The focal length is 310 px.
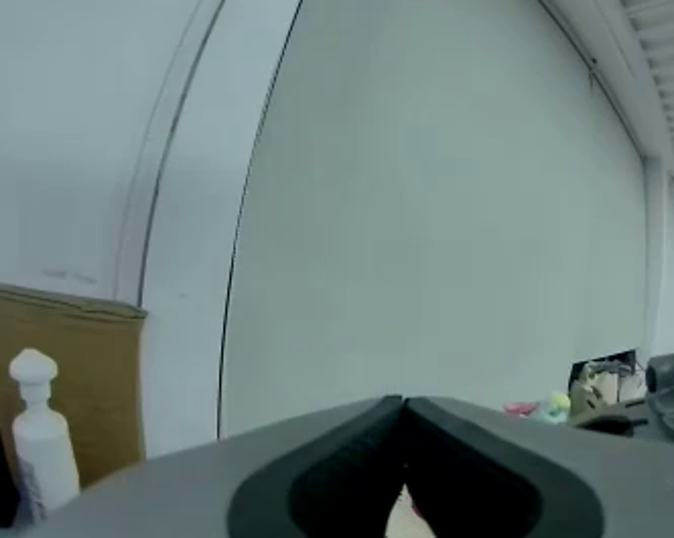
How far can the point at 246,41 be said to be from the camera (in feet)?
1.123

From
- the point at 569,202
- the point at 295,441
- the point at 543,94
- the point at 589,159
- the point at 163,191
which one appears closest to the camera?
the point at 295,441

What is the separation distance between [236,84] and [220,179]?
12.3 centimetres

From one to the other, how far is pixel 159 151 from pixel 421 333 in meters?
0.696

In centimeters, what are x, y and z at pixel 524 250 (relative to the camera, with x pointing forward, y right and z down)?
(99.2, 69.1, -6.3)

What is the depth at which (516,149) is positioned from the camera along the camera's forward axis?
0.943m

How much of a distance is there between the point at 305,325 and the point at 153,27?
56.0 centimetres

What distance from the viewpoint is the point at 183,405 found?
1.139 ft

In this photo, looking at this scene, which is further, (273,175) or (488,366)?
(488,366)

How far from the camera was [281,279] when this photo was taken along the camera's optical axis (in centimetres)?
60.8

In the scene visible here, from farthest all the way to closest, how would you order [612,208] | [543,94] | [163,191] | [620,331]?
[620,331] → [612,208] → [543,94] → [163,191]

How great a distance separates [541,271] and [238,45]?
48.73 inches

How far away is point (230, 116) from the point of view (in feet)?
1.142

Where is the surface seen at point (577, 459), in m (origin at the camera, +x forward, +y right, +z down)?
(0.052, 0.054, 0.048)

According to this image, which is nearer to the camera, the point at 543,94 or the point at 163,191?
the point at 163,191

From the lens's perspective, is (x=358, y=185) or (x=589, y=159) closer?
(x=358, y=185)

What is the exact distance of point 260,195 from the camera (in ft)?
1.897

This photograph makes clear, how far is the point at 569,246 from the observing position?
118.9cm

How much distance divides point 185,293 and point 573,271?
1.593 metres

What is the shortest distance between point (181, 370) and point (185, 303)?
0.078 m

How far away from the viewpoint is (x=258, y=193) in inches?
22.68

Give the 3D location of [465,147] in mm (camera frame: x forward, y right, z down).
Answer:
(816, 376, -369)

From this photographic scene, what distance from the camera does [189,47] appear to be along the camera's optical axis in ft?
1.089
